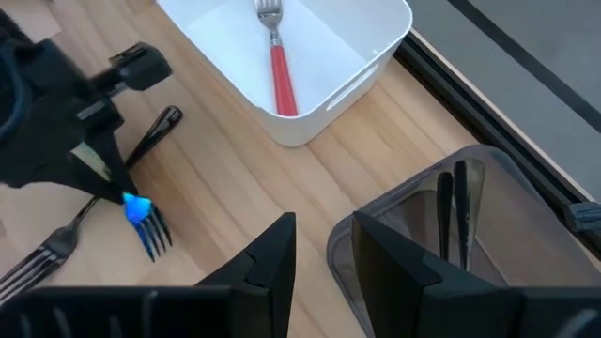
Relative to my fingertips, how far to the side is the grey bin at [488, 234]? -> Right 15.4 cm.
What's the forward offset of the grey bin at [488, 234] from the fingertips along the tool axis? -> 13.1 cm.
